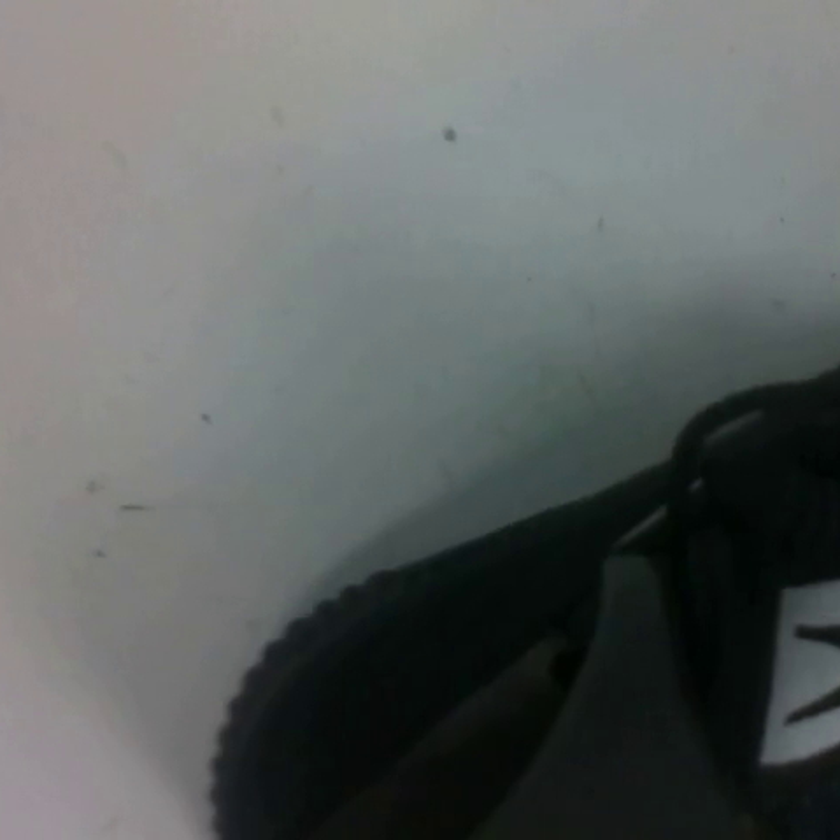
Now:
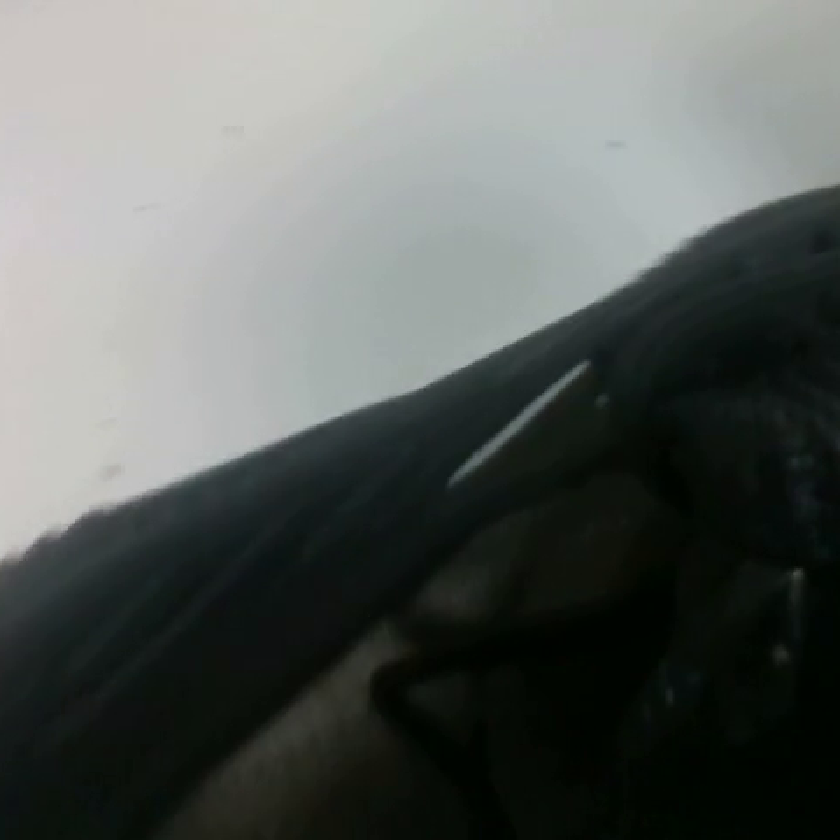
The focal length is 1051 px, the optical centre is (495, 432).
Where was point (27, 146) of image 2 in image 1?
out of view
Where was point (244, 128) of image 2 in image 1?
out of view
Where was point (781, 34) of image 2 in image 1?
out of view
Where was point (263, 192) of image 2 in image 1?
out of view
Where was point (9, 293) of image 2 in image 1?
out of view
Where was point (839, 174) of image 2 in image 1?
out of view
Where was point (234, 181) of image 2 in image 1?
out of view
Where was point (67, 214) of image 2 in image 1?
out of view
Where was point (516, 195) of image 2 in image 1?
out of view
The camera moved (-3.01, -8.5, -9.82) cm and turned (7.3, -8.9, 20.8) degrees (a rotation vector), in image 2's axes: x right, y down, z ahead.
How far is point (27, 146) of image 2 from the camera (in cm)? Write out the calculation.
Match in image 1: out of view, so can't triangulate
Estimated depth ≈ 52.6 cm
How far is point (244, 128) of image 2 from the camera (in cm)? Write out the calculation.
Match in image 1: out of view, so can't triangulate
Estimated depth ≈ 49.4 cm
